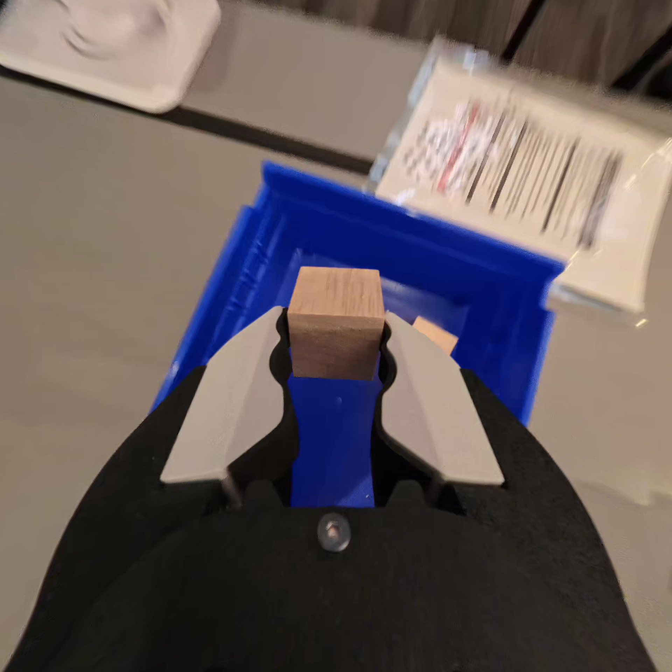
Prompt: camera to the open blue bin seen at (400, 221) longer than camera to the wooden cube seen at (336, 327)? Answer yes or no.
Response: Yes.

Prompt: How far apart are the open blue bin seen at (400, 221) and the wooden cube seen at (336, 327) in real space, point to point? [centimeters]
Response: 12.3

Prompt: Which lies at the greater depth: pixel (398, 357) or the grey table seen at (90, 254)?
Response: grey table seen at (90, 254)

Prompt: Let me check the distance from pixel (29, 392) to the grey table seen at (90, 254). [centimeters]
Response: 14.4

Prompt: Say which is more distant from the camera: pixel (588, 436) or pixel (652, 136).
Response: pixel (652, 136)

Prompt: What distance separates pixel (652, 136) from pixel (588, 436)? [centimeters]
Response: 33.6

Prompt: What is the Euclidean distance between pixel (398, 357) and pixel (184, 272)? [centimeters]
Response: 26.7

